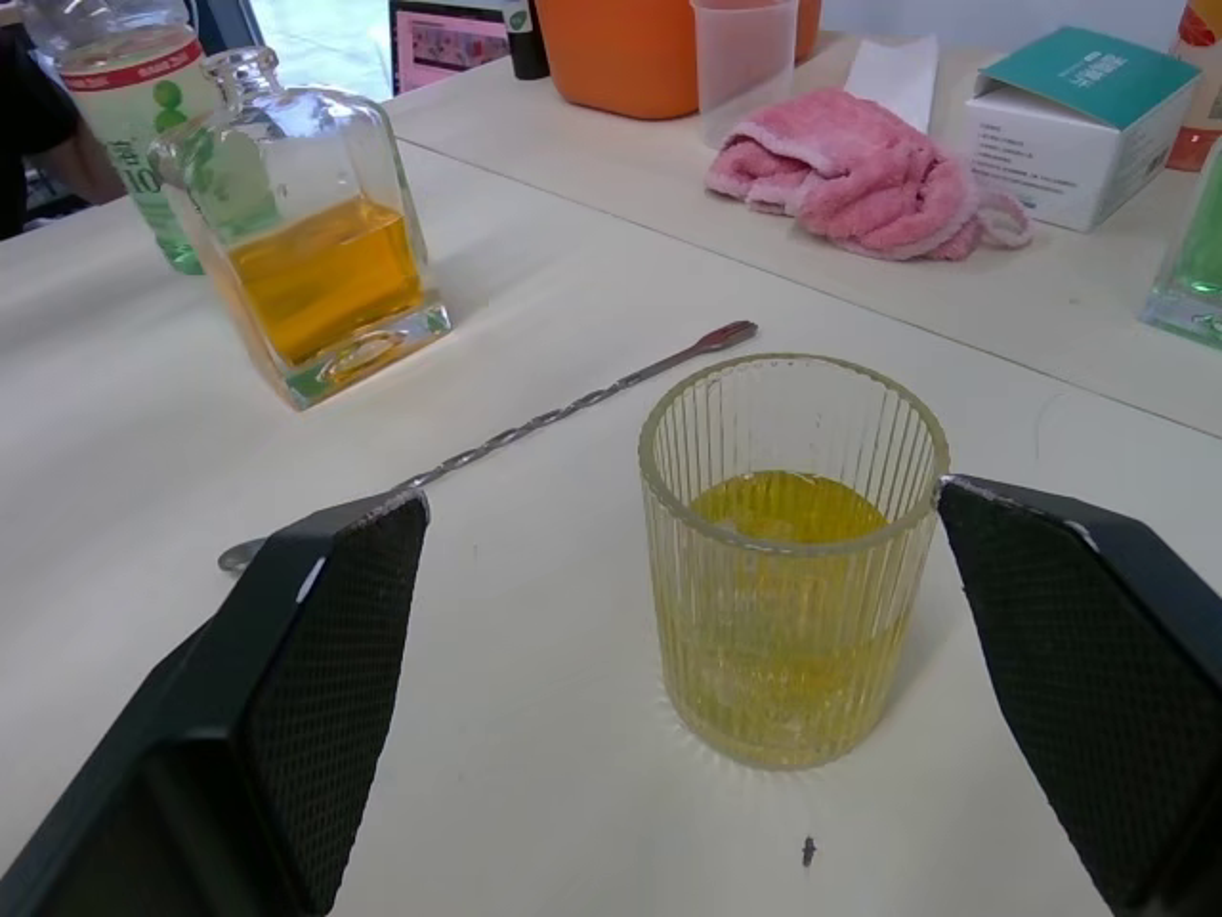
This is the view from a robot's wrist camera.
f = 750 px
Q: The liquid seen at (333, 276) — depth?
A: 33.0 centimeters.
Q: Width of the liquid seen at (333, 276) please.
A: 7.3 centimeters.
